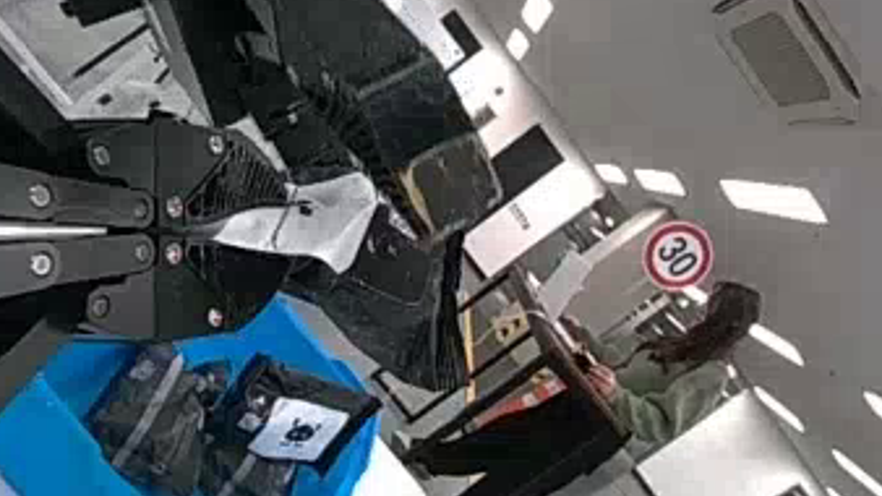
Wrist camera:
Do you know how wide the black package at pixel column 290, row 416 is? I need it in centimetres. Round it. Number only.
7
